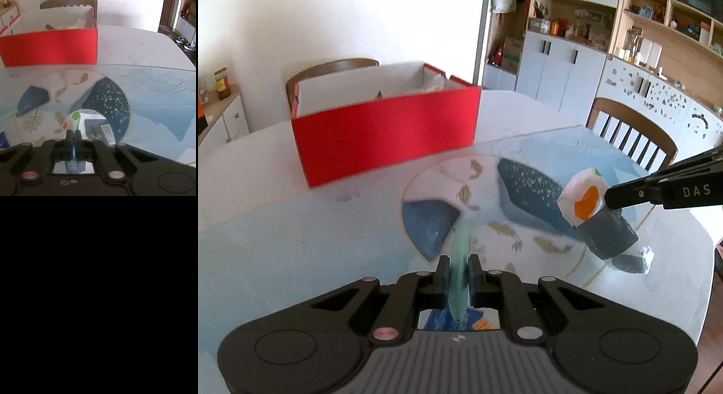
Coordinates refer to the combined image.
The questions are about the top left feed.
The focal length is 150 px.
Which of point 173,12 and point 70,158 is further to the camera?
point 173,12

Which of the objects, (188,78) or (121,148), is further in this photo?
(188,78)

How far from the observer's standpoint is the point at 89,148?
9.5cm

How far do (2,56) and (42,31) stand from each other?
0.148 metres

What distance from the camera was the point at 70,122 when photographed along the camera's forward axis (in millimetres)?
145

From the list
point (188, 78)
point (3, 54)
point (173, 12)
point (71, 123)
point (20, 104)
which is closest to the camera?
point (71, 123)

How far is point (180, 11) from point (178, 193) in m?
3.204

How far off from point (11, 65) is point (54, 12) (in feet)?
0.808

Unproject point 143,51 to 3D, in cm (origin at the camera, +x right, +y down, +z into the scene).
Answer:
(15.8, -15.6, 46.5)

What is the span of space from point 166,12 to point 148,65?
2891mm

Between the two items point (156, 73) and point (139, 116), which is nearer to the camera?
point (139, 116)

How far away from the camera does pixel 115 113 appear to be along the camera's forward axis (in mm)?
296

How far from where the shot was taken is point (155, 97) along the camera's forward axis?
0.336 meters

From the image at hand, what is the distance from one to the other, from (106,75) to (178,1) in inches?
115.23

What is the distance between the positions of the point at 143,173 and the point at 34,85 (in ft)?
1.080

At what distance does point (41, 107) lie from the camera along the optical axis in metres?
0.291

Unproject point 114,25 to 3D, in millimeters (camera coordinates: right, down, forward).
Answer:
(166, -646, 1195)

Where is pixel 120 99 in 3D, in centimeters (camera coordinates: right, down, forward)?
(5.0, 0.3, 32.1)

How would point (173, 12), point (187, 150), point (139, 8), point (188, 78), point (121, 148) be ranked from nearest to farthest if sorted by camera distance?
1. point (121, 148)
2. point (187, 150)
3. point (188, 78)
4. point (139, 8)
5. point (173, 12)

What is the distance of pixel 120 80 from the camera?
36.1cm

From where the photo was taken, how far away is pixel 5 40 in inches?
11.81

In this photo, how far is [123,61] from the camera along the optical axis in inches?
16.31

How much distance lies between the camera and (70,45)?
341 millimetres
